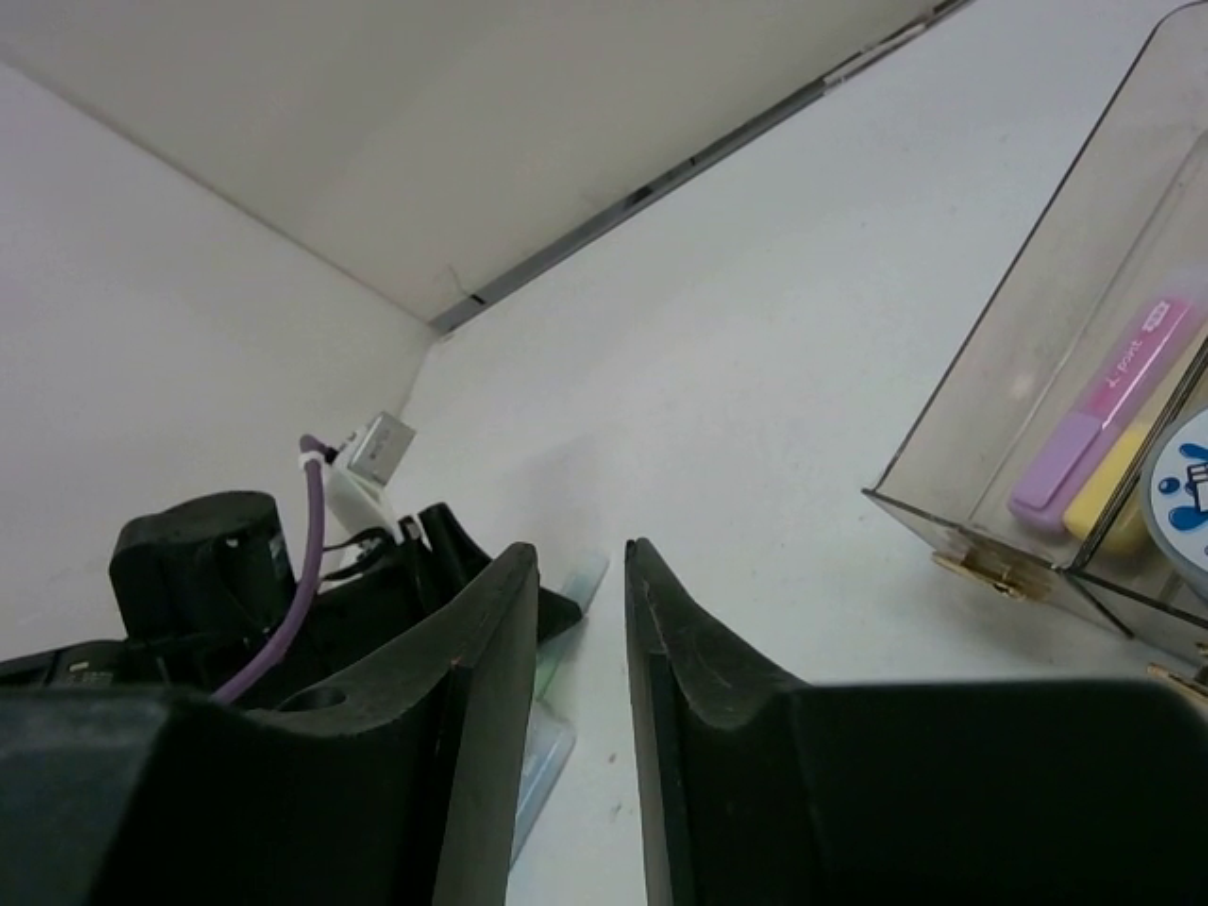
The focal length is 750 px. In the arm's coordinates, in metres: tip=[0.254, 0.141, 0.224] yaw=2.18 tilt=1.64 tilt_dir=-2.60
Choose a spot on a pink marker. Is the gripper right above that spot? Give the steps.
Pink marker: at (1163, 329)
Spot straight below the gripper: (1033, 815)
Gap right in the picture ~ 0.118 m
Gap up in the picture ~ 0.137 m
Picture right, in the arm's axes = (cos(yaw), sin(yaw)) = (cos(2.18), sin(2.18)) = (-0.572, 0.820)
Picture up, in the arm's axes = (-sin(yaw), cos(yaw)) = (-0.820, -0.572)
Move = gap right * picture right + gap up * picture up = 0.118 * (-0.572, 0.820) + 0.137 * (-0.820, -0.572) = (-0.180, 0.018) m
Goal = tip + move = (0.254, 0.141) + (-0.180, 0.018) = (0.074, 0.159) m
Length of the move = sqrt((-0.180)**2 + 0.018**2) = 0.181 m
Lined up (within 0.02 m)? 0.181 >= 0.02, so no
